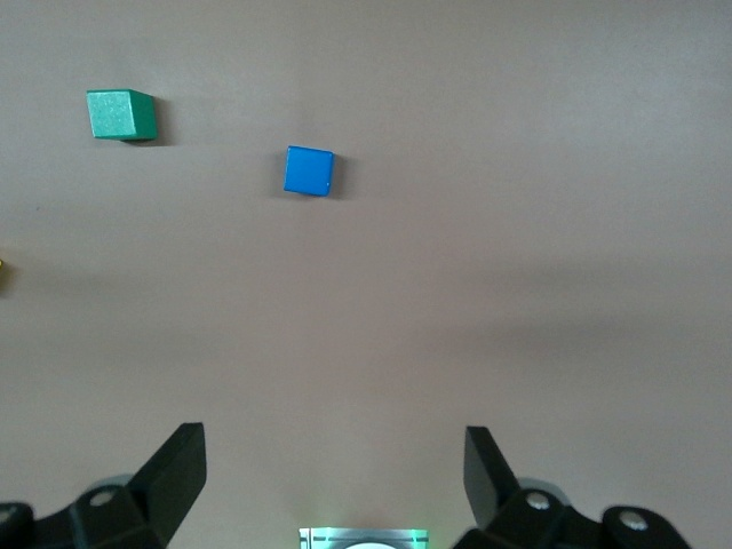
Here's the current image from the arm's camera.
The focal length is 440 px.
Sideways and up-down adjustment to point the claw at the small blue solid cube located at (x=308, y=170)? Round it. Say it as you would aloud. Left five centimetres; up fourteen centimetres
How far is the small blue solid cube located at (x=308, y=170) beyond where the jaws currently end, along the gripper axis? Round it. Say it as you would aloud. Thirty-five centimetres
